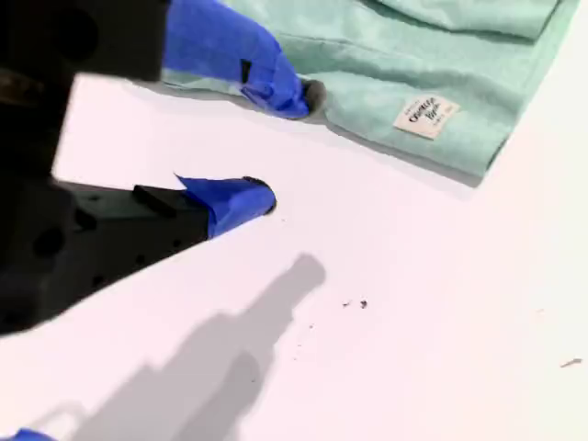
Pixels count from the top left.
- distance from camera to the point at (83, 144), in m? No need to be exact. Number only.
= 0.26
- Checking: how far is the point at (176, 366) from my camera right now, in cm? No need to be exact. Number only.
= 17
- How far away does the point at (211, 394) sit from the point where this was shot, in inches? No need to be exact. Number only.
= 6
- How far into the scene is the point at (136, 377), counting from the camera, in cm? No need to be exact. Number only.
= 18
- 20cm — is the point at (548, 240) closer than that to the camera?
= yes
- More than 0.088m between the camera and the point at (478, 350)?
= yes
